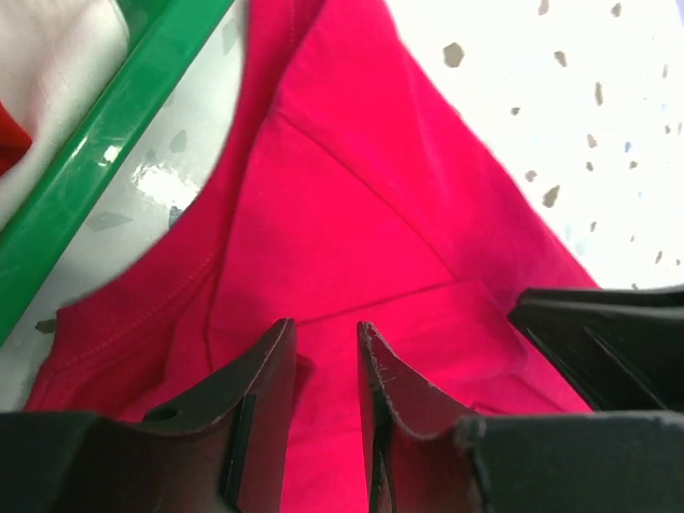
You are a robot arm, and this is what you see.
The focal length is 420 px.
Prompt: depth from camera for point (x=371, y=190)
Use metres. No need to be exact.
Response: Around 0.21 metres

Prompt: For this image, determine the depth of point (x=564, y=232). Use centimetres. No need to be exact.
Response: Around 33 centimetres

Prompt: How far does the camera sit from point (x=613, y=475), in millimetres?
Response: Around 31 millimetres

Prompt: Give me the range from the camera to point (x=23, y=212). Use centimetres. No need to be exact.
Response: Around 9 centimetres

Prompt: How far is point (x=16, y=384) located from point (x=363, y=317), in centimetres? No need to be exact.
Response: Around 15 centimetres

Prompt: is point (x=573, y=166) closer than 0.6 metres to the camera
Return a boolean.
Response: True

